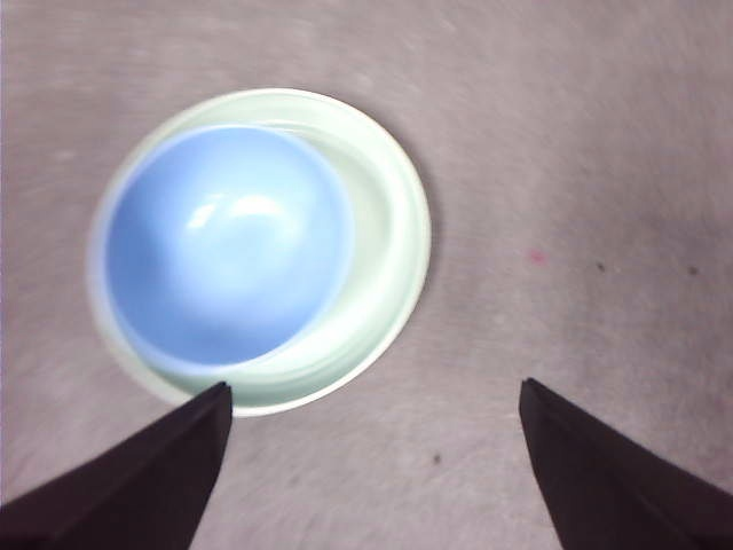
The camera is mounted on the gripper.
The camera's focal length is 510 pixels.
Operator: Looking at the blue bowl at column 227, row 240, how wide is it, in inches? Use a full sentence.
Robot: Width-wise, the blue bowl at column 227, row 240 comes in at 5.6 inches.
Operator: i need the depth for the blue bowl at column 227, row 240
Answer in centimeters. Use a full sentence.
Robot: The blue bowl at column 227, row 240 appears at a camera distance of 33.6 centimeters.
